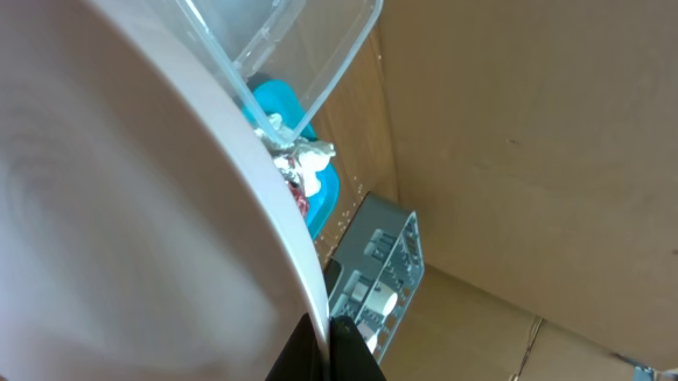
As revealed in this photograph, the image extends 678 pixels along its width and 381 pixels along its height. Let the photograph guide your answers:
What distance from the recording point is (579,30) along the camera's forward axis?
442 millimetres

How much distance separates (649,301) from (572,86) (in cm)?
56.6

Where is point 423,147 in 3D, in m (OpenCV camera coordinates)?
(0.171, -0.088, 0.784)

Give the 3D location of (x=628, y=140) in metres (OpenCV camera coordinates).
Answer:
(0.389, -0.067, 0.519)

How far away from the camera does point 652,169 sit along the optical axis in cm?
53.5

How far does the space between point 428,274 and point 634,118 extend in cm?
91.7

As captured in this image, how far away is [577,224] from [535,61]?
0.367 m

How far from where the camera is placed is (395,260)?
3.084ft

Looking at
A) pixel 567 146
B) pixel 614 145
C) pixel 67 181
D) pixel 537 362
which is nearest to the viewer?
pixel 67 181

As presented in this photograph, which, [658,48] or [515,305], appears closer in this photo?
[658,48]

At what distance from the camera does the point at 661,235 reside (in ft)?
2.055

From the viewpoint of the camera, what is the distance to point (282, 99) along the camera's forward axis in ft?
1.437

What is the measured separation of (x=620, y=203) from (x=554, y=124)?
0.186 metres

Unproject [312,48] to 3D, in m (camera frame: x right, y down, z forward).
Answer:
(-0.033, -0.172, 0.459)

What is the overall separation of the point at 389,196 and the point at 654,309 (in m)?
0.599

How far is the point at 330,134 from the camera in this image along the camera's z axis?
1.917 ft

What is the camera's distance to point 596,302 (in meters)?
0.901

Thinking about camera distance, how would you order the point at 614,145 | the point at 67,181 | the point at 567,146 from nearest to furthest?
1. the point at 67,181
2. the point at 614,145
3. the point at 567,146

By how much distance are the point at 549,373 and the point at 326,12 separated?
1226 millimetres

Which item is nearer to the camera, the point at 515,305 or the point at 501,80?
the point at 501,80

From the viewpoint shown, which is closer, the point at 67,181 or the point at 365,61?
the point at 67,181

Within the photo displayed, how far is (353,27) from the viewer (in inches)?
14.27

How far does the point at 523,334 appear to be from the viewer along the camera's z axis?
1.192 meters
